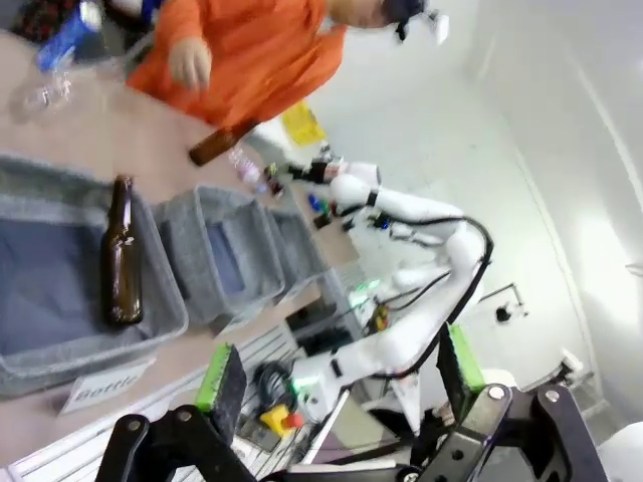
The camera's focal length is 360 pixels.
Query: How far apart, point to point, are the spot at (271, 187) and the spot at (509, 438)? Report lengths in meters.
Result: approx 1.238 meters
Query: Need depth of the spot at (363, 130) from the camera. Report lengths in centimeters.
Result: Somewhere near 362.5 centimeters.
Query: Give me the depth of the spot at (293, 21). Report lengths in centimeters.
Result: That's 77.0 centimeters.
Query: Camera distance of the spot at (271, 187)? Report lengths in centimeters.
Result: Around 127.2 centimeters.
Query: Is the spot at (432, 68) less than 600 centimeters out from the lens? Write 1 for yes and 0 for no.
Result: 1
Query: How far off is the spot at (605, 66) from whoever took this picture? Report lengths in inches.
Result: Somewhere near 51.7 inches.
